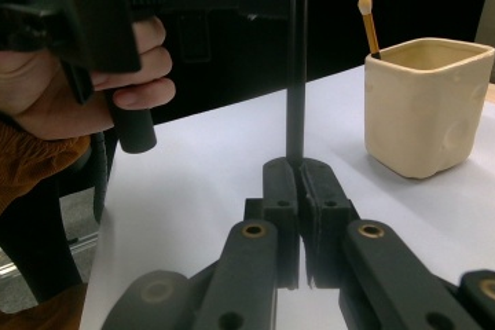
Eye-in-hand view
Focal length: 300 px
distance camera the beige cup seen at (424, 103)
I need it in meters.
approximately 0.239 m
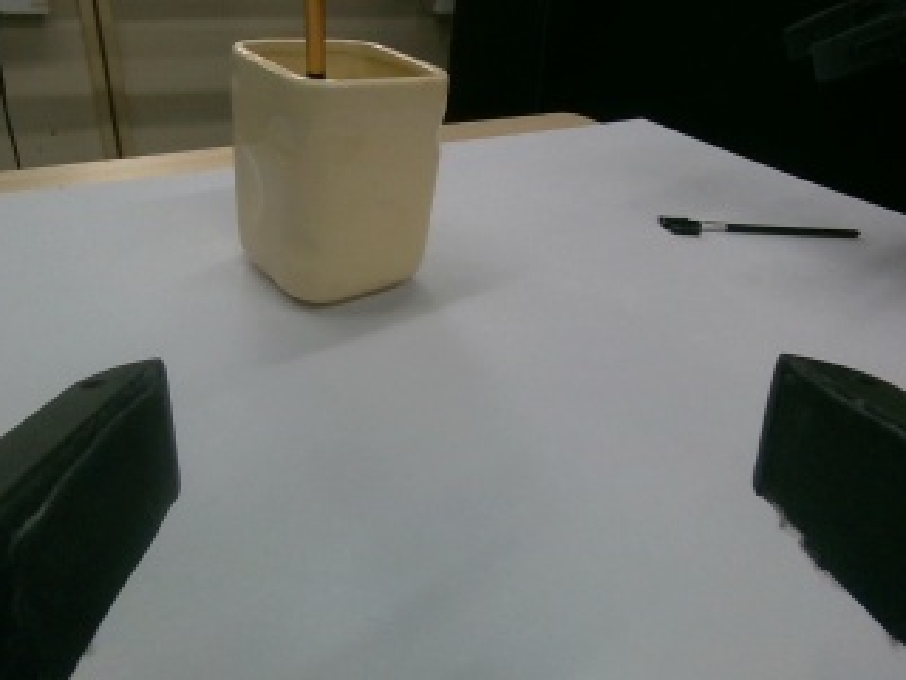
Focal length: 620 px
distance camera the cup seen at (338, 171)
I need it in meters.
approximately 0.265 m
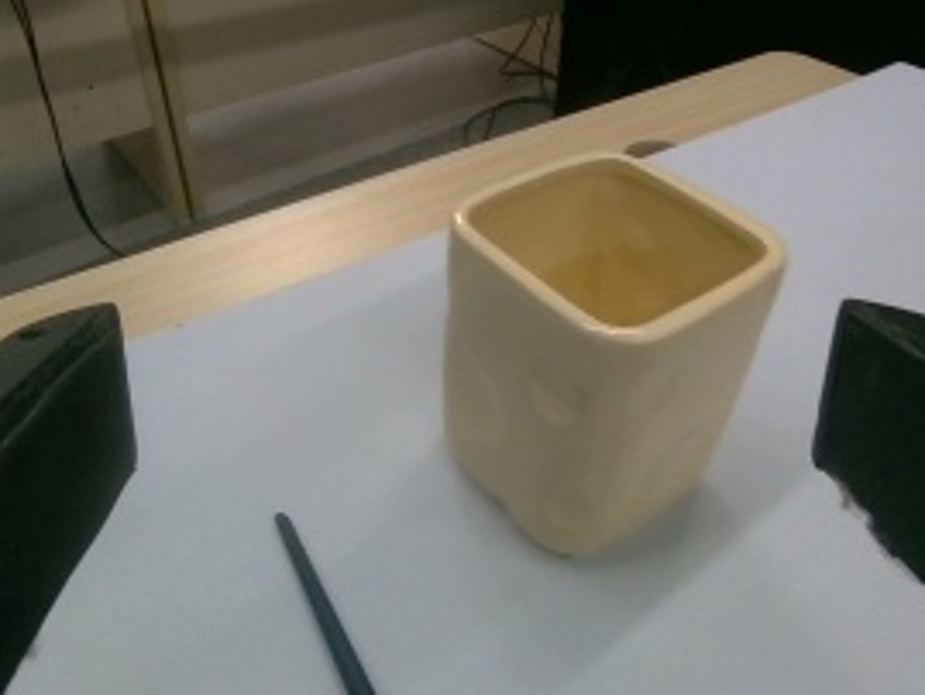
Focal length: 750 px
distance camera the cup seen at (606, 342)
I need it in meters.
approximately 0.194 m
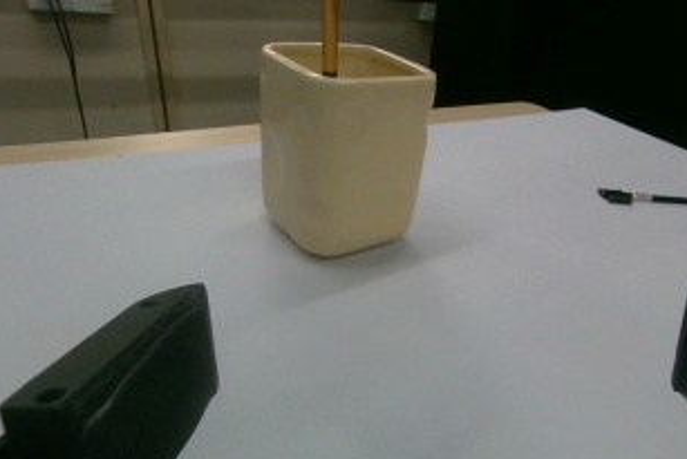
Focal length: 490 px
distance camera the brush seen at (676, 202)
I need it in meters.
approximately 0.454 m
